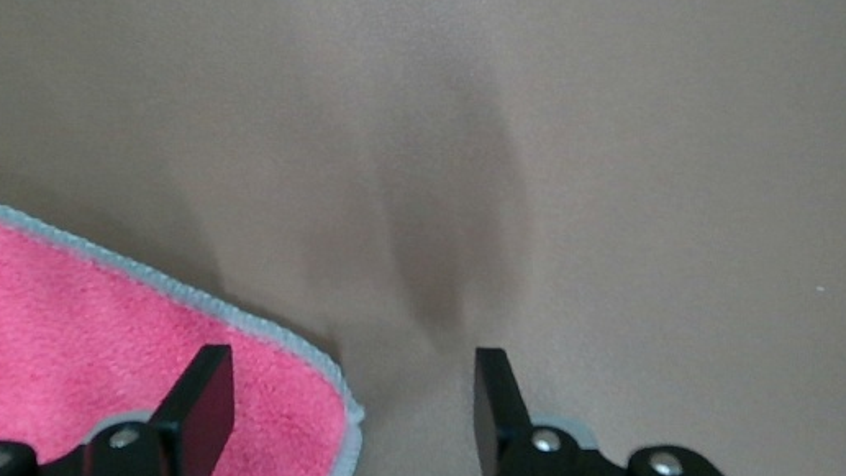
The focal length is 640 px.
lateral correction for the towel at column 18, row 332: Left.
